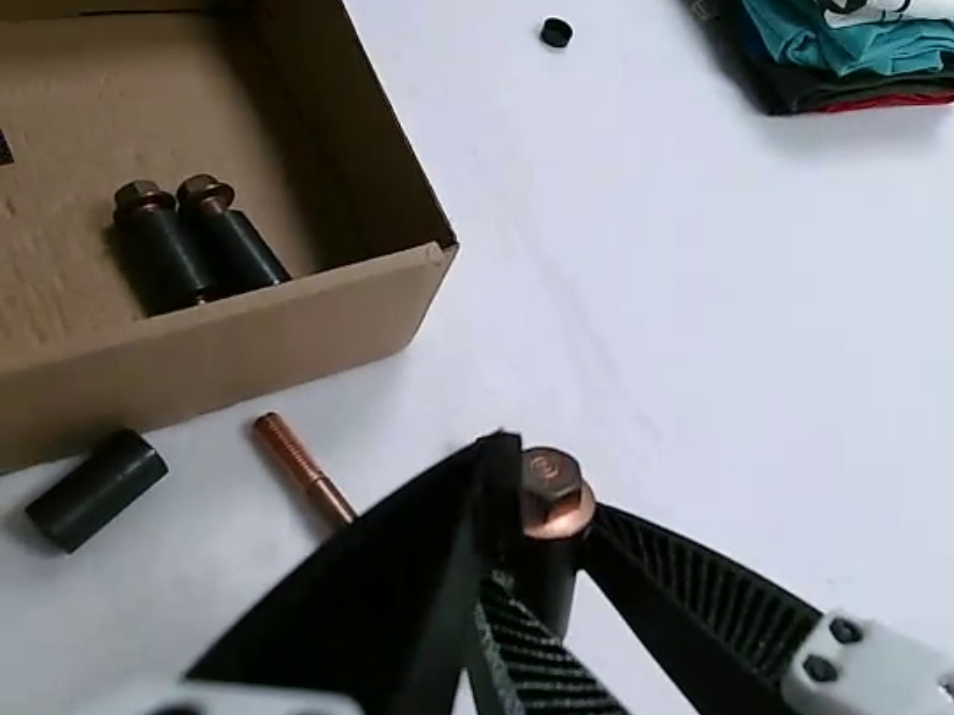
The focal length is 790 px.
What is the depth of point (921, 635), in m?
0.309
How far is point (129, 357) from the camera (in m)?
0.208
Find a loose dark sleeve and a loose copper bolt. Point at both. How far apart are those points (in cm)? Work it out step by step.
Loose dark sleeve: pixel (97, 491), depth: about 22.6 cm
Loose copper bolt: pixel (303, 468), depth: about 25.5 cm
Offset in the image plane: about 4.8 cm
Depth offset = 25.5 - 22.6 = 2.9 cm
Distance = sqrt(offset in the image plane^2 + depth offset^2) = sqrt(4.8^2 + 2.9^2) = 5.6 cm
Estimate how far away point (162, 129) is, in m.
0.305
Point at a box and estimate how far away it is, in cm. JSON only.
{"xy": [248, 350], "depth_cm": 23.6}
